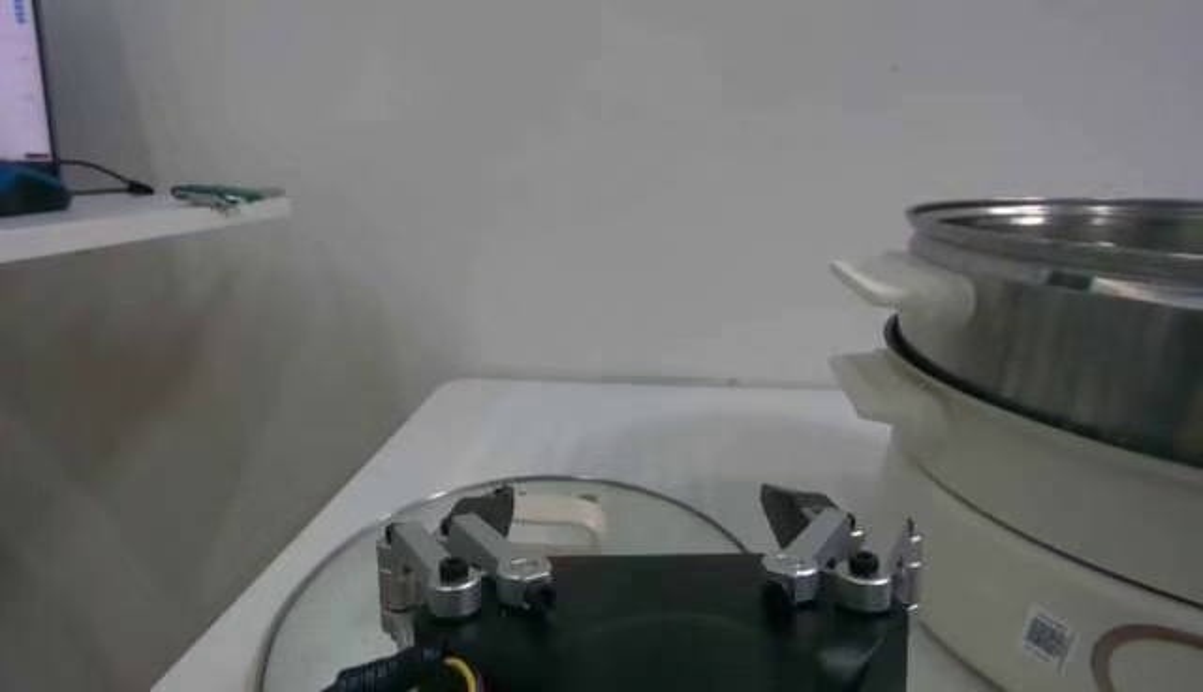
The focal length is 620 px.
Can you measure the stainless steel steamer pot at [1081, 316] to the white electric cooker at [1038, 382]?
Estimated: 3.2cm.
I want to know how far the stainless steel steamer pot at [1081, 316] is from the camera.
That's 23.1cm.
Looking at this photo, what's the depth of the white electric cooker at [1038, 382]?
24.9cm.
